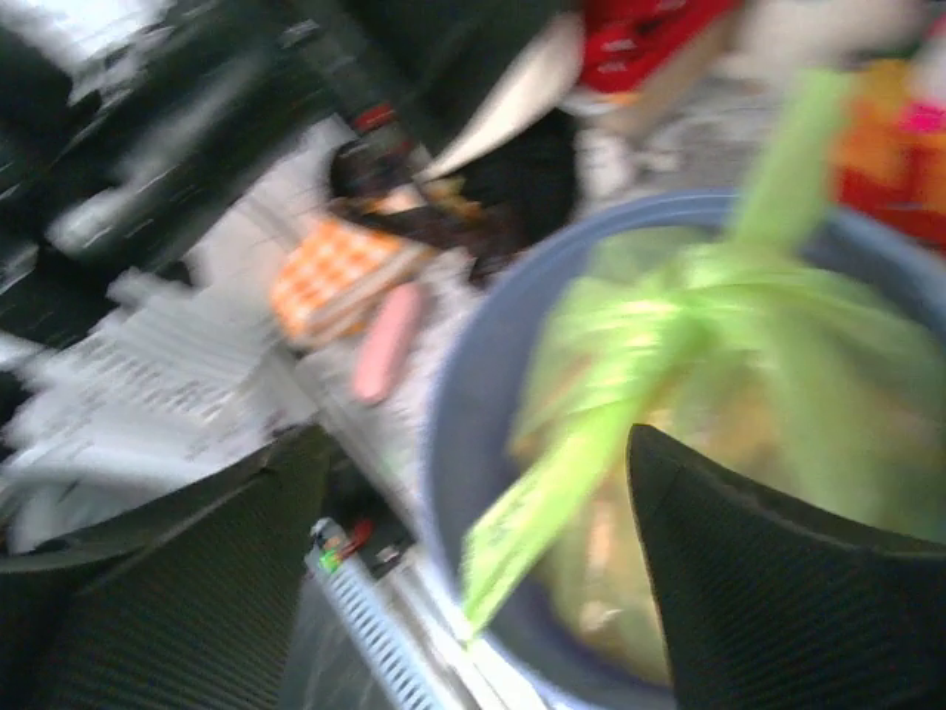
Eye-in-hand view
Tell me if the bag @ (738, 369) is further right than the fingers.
Yep
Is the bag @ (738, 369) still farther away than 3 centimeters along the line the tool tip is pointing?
Yep
